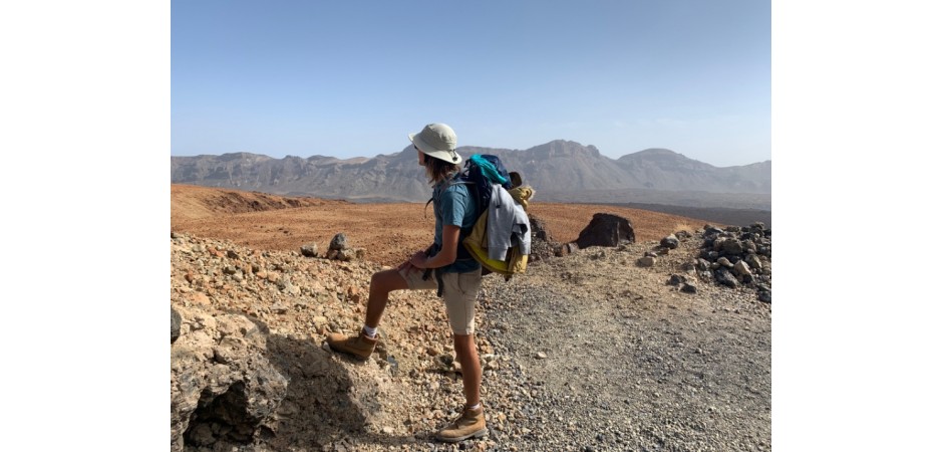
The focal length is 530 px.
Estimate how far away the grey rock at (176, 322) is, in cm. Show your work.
Edges: (171, 305), (171, 344)
Actual size ≈ 16.0 cm
Apparent size = 344 − 305 = 39 px
Depth = focal length × actual size / apparent size = 530 × 16.0 / 39 = 217.4 cm
